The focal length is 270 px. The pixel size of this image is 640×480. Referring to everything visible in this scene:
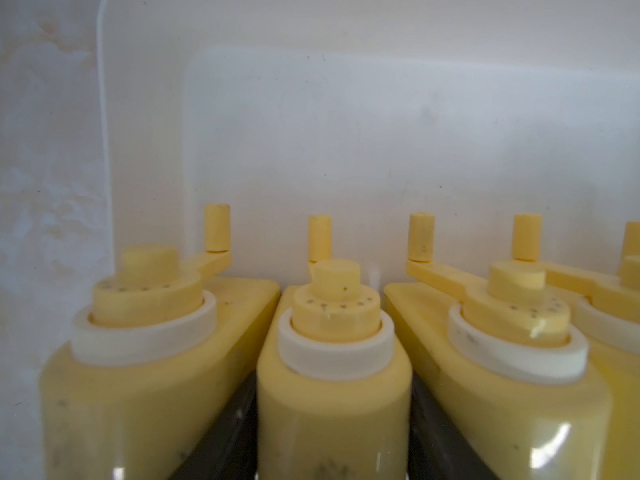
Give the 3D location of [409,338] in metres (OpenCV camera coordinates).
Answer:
(0.031, 0.032, 0.093)

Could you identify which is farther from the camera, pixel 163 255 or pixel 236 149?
pixel 236 149

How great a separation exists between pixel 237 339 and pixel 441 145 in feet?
0.404

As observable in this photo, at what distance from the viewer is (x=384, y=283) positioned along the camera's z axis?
142 mm

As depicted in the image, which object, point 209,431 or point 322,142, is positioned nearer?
point 209,431

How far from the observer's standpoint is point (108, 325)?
2.71 inches

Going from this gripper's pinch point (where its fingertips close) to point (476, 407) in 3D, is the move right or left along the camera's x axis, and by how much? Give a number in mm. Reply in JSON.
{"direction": "right", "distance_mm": 33}

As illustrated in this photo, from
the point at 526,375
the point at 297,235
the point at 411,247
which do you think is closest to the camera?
the point at 526,375

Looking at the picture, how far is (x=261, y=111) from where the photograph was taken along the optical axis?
0.435 feet

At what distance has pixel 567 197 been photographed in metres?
0.134

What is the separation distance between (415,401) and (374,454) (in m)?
0.020

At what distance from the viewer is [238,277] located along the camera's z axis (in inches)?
5.66

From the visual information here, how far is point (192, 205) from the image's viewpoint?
0.456ft

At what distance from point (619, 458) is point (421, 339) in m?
0.057

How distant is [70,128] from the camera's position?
139 mm

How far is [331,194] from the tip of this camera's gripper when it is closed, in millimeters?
81

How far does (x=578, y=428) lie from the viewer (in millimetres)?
59

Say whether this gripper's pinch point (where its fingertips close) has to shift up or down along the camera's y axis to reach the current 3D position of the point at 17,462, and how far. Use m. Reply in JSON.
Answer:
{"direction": "down", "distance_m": 0.069}

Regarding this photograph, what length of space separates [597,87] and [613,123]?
0.020 meters

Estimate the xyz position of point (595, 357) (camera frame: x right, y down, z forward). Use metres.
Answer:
(0.080, 0.032, 0.074)

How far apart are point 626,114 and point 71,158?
28.3 centimetres

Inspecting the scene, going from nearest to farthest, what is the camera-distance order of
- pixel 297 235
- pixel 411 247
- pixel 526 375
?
pixel 526 375, pixel 411 247, pixel 297 235

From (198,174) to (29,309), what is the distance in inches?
4.52

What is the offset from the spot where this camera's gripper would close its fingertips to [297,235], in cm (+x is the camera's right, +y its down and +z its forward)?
(-1.7, -5.1, 4.4)

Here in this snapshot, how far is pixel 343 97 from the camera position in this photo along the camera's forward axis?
0.130 meters

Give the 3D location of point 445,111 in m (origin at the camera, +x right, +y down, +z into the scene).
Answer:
(0.063, -0.060, 0.130)
